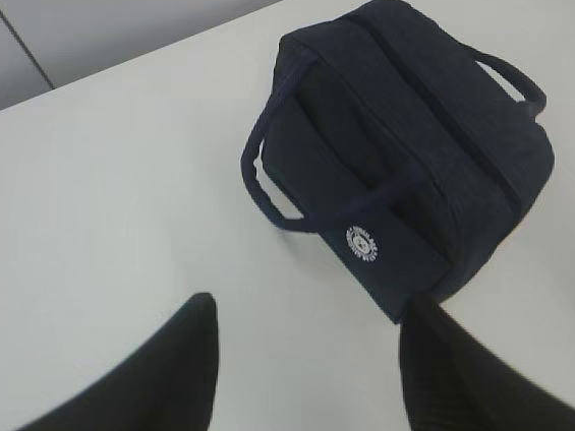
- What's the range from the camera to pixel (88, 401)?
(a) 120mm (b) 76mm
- (b)
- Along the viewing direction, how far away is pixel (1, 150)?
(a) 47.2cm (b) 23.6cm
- (a)
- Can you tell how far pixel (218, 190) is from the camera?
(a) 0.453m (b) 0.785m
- (a)
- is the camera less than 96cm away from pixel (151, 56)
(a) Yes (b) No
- (a)
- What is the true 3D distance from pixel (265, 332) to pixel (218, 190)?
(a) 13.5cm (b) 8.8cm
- (a)
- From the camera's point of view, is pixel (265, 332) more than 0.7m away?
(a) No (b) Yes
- (a)
